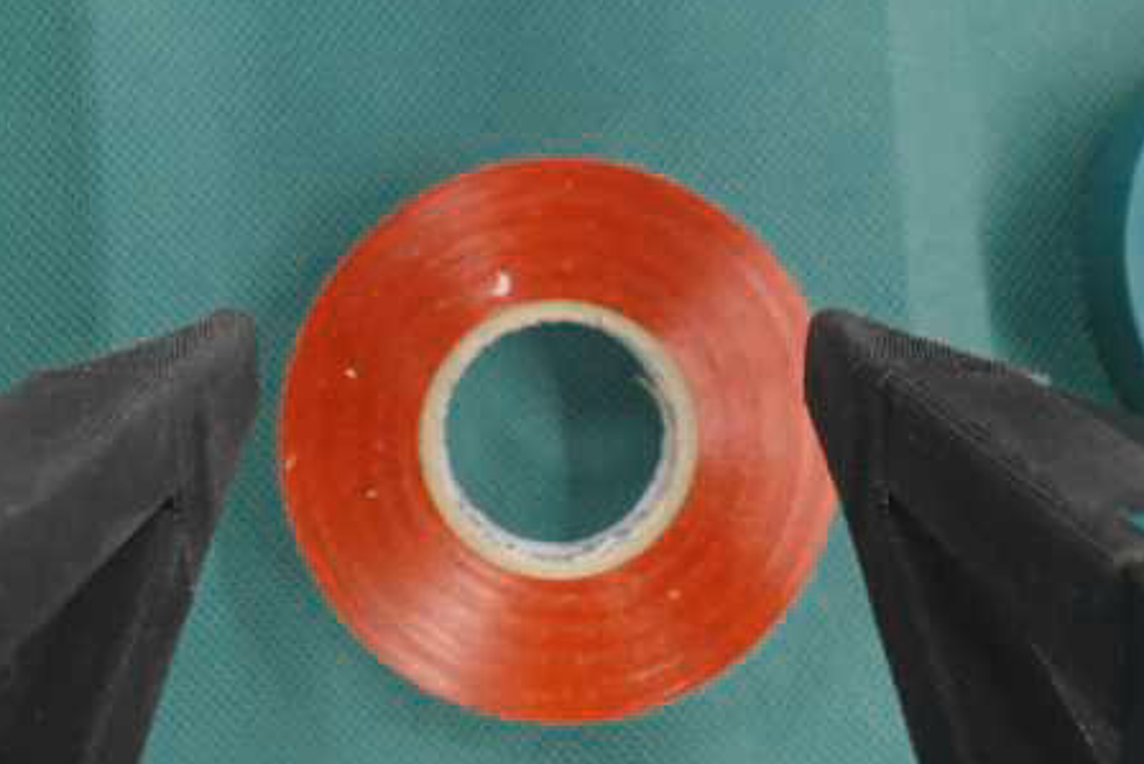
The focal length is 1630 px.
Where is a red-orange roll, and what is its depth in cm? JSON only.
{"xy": [588, 629], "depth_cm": 21.5}
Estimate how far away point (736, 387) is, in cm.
21.5
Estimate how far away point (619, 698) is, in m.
0.214
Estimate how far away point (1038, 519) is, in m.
0.108
